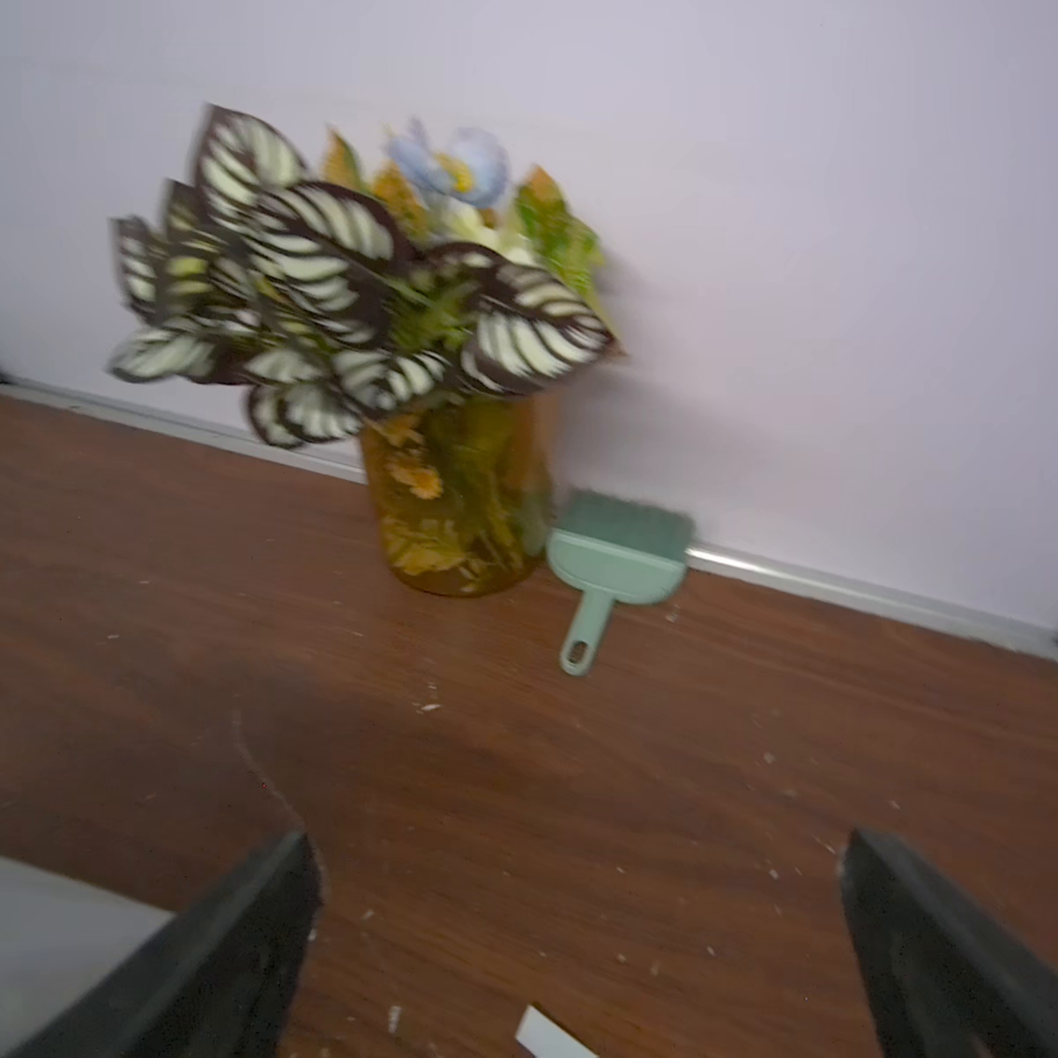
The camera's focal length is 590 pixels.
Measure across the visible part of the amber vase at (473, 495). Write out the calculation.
Physical size ≈ 13.2 cm
Edges: (373, 500), (550, 492)
Apparent size = √((550 − 373)² + (500 − 492)²) = 177 px
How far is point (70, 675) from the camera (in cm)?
42.5
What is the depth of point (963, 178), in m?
0.345
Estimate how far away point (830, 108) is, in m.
0.344
